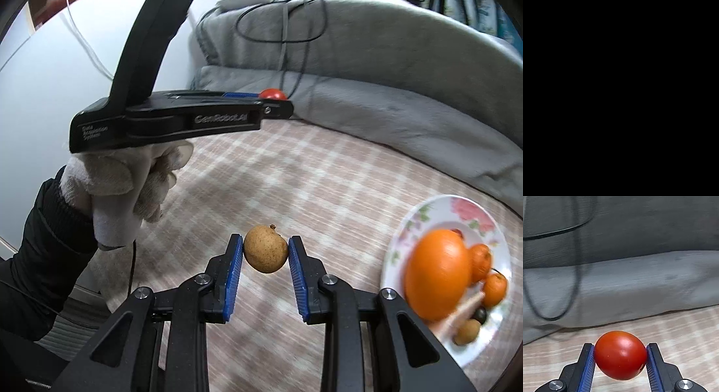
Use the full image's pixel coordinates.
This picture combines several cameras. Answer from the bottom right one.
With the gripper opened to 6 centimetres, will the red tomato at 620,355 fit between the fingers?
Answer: Yep
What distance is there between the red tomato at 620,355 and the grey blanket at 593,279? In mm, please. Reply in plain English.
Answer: A string stretched from the red tomato at 620,355 to the grey blanket at 593,279 would measure 131 millimetres.
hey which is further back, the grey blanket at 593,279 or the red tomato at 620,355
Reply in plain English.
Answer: From the camera's viewpoint, the farther of the grey blanket at 593,279 and the red tomato at 620,355 is the grey blanket.
